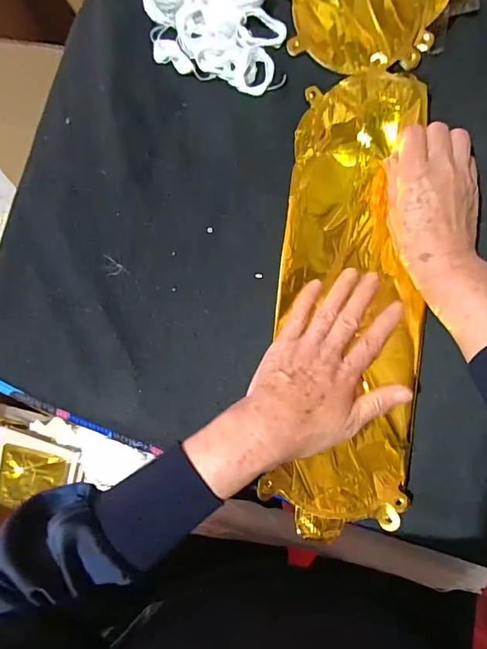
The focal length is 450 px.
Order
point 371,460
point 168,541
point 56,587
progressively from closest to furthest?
point 56,587 → point 168,541 → point 371,460

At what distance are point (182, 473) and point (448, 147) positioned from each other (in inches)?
13.68

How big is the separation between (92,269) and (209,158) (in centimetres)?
15.2

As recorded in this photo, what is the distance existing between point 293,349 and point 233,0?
33.0 cm

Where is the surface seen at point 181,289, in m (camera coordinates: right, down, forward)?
(-0.055, -0.030, 0.411)

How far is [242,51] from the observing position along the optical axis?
45.4 centimetres

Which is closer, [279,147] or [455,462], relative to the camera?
[455,462]

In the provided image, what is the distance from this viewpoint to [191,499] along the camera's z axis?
0.325m

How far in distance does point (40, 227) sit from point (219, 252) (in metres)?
0.163

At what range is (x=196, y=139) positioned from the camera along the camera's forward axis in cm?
44.5

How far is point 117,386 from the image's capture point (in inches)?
15.27

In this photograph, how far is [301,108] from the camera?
1.464 ft

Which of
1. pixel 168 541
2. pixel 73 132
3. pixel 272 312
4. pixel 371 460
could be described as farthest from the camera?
pixel 73 132

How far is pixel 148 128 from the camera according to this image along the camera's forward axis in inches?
17.55

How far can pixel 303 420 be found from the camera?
1.090 feet

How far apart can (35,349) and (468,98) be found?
46.7 centimetres

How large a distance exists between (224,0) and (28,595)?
511mm

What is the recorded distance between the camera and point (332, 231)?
417 mm

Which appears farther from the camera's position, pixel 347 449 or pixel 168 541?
pixel 347 449

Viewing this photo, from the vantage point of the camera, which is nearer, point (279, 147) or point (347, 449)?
point (347, 449)

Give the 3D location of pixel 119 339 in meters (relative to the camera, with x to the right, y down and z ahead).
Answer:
(-0.108, 0.015, 0.399)

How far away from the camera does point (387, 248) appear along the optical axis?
0.418 meters

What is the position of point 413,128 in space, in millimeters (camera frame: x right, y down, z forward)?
(143, -161, 387)
